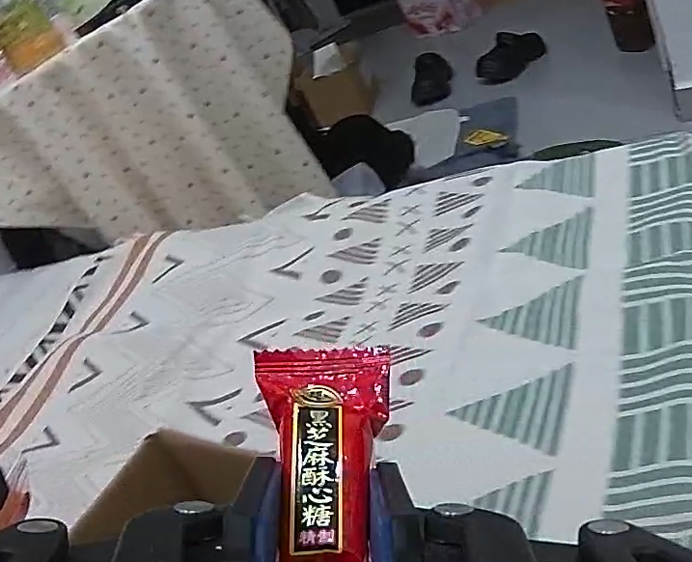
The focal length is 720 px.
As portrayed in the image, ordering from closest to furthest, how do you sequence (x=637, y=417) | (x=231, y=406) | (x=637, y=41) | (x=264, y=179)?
(x=637, y=417), (x=231, y=406), (x=264, y=179), (x=637, y=41)

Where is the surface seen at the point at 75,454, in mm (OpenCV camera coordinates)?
(-229, 146, 569)

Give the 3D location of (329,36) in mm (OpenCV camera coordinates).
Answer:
(-69, -1093, 3091)

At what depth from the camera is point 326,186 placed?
1.071 metres

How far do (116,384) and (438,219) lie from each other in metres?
0.325

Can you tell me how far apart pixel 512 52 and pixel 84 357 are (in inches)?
63.29

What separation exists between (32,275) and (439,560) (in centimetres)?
100.5

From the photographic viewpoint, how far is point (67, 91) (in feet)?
2.848

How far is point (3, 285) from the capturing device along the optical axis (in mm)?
1004

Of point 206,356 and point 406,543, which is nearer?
point 406,543

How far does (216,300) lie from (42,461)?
0.726 feet

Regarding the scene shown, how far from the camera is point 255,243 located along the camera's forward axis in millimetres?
715

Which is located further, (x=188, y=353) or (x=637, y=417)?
(x=188, y=353)

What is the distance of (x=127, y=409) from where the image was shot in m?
0.592

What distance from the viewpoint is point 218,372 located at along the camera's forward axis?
580mm

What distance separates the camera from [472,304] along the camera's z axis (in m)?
0.499

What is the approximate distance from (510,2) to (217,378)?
233.5 cm

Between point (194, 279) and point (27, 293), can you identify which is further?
point (27, 293)

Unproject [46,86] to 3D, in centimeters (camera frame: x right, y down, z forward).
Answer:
(-38.8, -25.6, 85.9)

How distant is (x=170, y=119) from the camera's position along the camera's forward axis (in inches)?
36.41

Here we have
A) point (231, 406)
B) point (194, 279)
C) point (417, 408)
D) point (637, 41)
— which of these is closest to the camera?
point (417, 408)

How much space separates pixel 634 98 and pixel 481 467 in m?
1.455

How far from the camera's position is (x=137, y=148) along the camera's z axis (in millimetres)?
930
